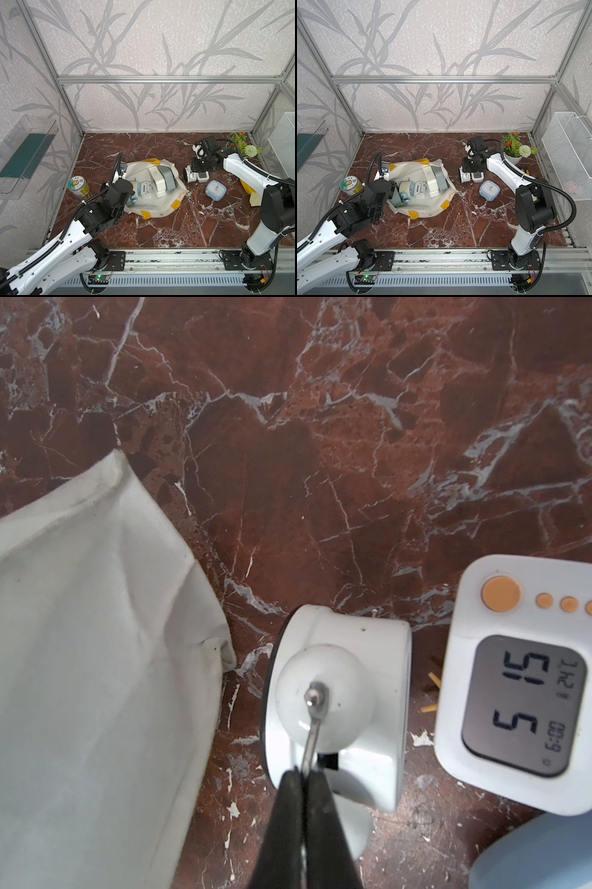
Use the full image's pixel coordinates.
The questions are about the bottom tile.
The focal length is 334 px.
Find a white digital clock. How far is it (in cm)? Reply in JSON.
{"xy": [531, 686], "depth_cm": 14.7}
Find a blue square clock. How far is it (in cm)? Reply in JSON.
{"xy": [571, 855], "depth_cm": 14.3}
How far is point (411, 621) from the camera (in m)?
0.20
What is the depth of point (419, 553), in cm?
19.4
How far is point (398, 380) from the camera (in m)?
0.20
